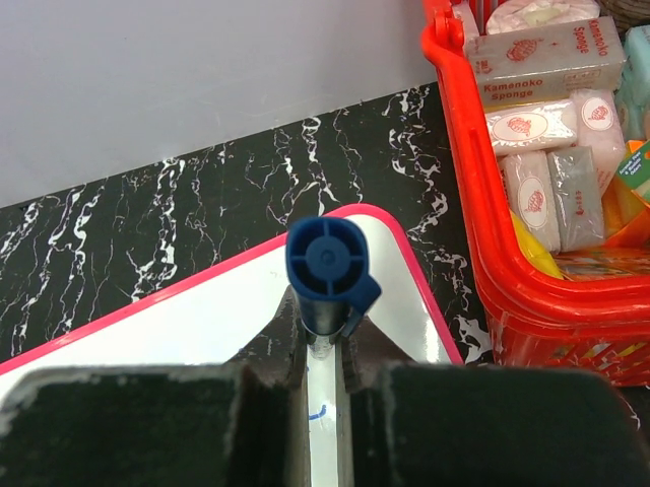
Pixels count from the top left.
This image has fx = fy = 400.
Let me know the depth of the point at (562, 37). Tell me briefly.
Roughly 32.8 cm from the viewpoint.
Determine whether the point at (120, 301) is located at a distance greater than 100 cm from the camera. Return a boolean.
false
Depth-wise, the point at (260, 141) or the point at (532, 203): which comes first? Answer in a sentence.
The point at (532, 203) is closest.
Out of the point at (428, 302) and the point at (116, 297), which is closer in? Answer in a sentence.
The point at (428, 302) is the nearer one.
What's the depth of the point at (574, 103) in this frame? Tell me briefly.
About 25.6 cm.
